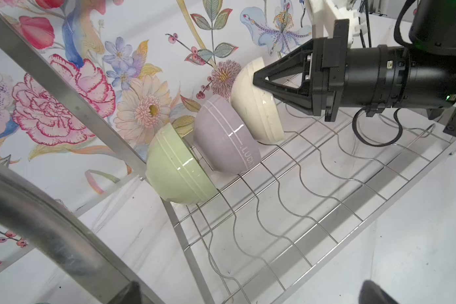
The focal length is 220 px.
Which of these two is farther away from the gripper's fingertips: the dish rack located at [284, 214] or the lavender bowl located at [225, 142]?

the dish rack

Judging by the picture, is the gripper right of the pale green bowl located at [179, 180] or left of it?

right

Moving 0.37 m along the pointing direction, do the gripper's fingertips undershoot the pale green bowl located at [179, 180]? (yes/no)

no

